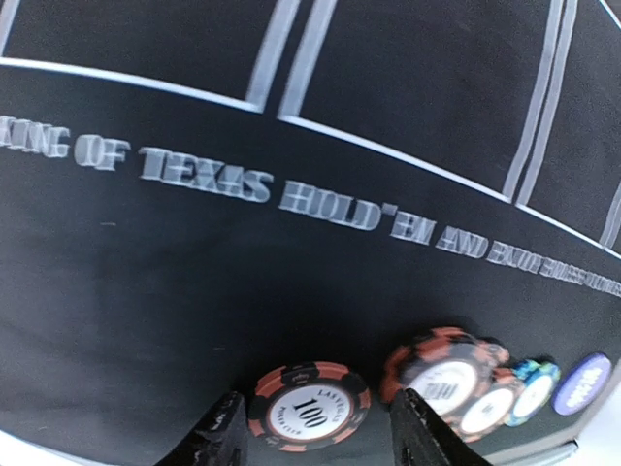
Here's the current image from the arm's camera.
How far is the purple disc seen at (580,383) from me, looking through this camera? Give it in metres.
0.143 m

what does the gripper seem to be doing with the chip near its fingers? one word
grasping

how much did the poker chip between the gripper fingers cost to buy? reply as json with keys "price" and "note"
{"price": null, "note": "can't tell from the photo what it cost"}

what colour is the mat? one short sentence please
the mat is black.

